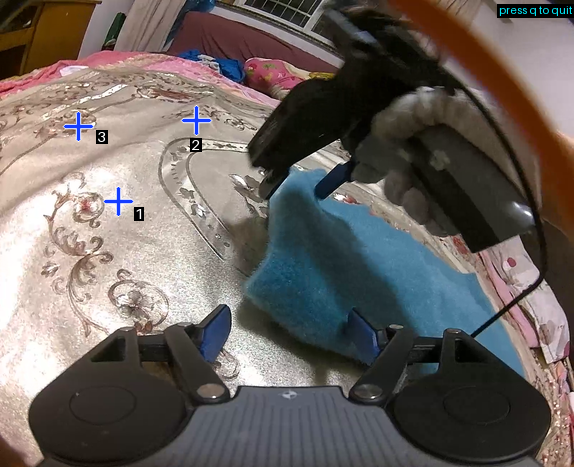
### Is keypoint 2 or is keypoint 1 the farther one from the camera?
Keypoint 2.

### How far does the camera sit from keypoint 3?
229 mm.

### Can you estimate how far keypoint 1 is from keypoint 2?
245 mm.

